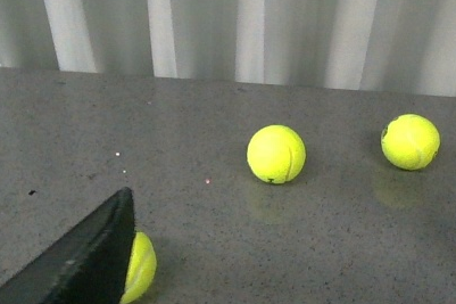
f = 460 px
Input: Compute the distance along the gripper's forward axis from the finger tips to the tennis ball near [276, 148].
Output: 340 mm or so.
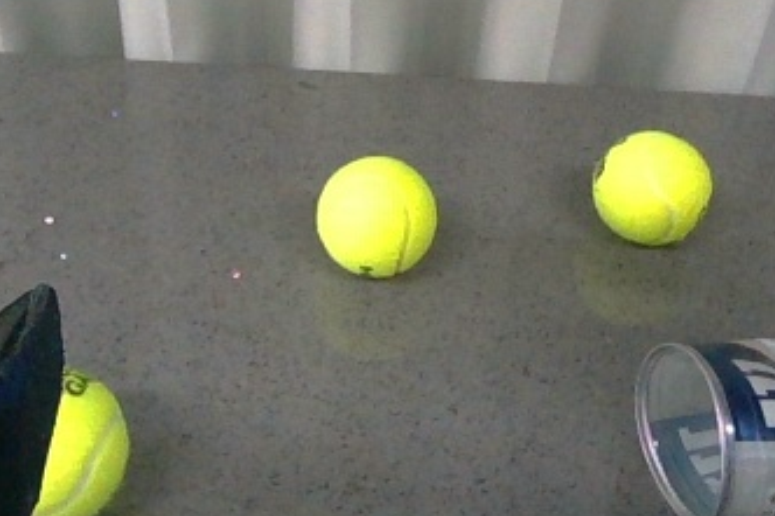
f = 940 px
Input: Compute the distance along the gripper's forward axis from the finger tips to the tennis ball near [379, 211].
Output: 336 mm or so.
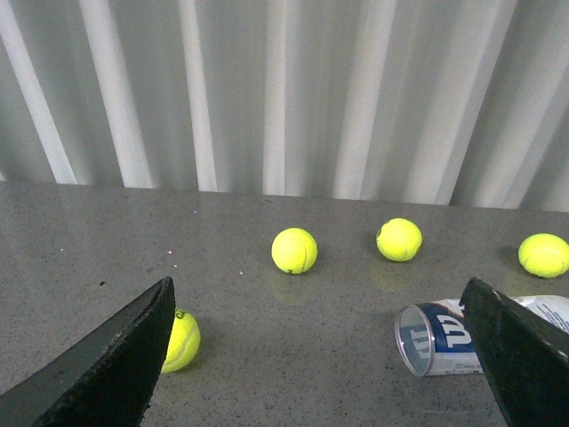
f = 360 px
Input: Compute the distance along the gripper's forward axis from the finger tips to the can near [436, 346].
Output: 166 mm or so.
